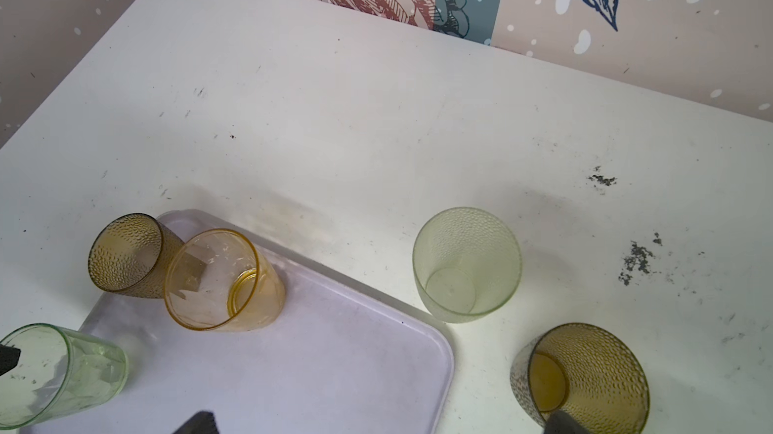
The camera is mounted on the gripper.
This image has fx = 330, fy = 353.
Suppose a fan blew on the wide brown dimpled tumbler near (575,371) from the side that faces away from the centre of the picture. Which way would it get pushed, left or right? left
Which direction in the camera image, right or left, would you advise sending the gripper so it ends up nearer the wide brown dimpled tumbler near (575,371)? right
